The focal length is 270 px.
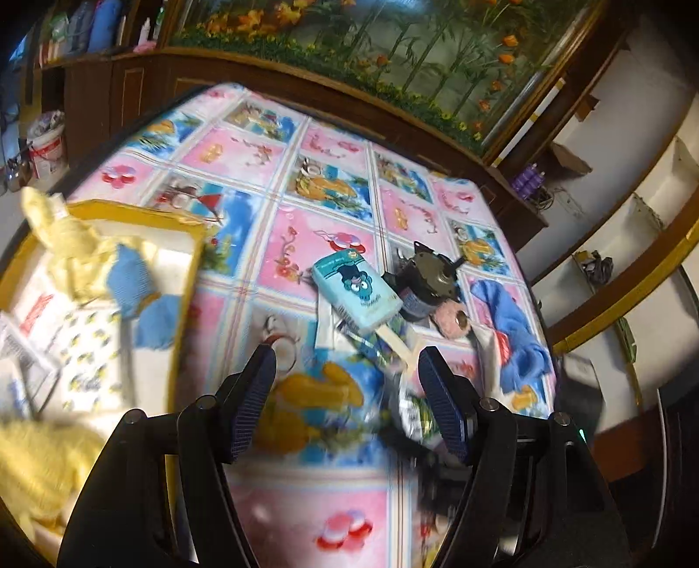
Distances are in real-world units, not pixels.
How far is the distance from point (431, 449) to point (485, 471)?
0.133 metres

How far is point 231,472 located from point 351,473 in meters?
0.089

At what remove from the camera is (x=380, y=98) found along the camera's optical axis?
3.376ft

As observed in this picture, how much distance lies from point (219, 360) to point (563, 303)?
154.5 cm

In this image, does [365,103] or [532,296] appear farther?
[365,103]

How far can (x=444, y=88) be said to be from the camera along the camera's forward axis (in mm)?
1001

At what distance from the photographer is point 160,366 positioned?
0.152m

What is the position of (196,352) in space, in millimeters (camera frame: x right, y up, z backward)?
(-111, -49, -174)

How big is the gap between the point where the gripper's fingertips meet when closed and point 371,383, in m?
0.109

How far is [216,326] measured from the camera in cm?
19.3

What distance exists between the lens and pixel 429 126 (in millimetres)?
1114

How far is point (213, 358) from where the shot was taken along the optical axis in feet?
0.585

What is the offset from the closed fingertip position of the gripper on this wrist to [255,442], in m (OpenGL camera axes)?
(-0.063, -0.074, -0.027)

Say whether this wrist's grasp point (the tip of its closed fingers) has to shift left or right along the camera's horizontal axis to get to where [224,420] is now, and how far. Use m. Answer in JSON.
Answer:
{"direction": "left", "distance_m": 0.036}

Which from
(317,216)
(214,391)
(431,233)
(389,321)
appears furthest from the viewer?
(431,233)

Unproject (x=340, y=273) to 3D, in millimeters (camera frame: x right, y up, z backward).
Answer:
(-5, 11, -230)

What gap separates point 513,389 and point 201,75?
1469mm

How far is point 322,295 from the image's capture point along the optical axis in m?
0.241

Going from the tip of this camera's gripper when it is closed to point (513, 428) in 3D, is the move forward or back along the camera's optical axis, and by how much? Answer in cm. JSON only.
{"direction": "back", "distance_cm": 7.1}

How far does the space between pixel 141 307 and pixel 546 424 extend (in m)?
0.225

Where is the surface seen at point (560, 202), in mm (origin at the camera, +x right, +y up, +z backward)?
(1371, 534, -1257)

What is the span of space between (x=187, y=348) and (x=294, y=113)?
523 mm

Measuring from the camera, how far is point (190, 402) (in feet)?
0.497

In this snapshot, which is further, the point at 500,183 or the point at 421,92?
the point at 500,183

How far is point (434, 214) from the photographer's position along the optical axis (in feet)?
1.550

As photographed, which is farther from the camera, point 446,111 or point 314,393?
point 446,111

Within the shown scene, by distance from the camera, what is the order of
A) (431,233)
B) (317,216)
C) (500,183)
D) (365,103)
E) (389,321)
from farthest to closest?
(500,183) → (365,103) → (431,233) → (317,216) → (389,321)
